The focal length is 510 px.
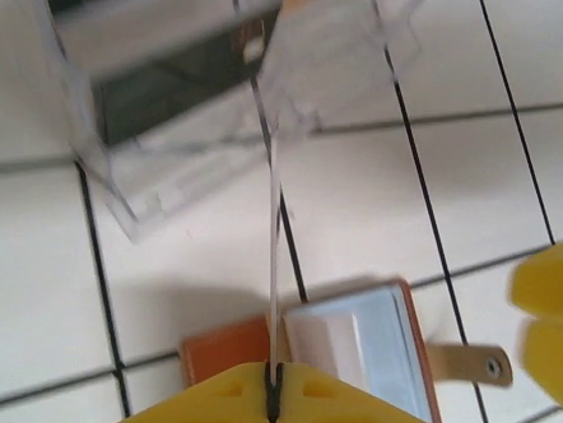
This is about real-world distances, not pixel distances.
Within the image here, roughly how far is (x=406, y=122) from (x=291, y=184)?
0.314 feet

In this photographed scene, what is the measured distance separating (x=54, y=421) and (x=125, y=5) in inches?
6.85

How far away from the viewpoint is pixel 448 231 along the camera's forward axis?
0.32 metres

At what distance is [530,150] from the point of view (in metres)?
0.37

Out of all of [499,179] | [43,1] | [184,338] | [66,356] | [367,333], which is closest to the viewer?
[43,1]

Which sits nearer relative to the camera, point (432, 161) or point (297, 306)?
point (297, 306)

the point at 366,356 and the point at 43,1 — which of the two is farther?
the point at 366,356

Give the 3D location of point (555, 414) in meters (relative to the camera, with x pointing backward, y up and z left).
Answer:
(-0.329, -0.131, -0.177)

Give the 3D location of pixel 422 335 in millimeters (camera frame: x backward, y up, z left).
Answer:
(-293, -72, -81)

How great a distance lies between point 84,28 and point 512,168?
29.4 cm

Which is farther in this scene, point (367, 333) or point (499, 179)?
point (499, 179)

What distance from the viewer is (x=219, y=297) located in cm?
25.3

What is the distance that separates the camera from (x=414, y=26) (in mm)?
343

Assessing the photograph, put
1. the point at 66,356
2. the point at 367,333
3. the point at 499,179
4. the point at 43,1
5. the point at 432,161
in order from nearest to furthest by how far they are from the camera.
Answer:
the point at 43,1, the point at 66,356, the point at 367,333, the point at 432,161, the point at 499,179

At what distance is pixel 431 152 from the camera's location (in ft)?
1.07

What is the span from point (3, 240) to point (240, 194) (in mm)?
115

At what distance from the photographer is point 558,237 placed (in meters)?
0.36

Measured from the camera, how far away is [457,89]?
0.35 meters

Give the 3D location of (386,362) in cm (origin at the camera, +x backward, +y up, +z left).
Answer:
(-27.2, -8.1, -5.6)

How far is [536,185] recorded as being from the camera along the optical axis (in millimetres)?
363

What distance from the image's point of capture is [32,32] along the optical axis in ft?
0.79

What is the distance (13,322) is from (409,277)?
21.2 centimetres

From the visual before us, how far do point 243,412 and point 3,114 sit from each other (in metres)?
0.21
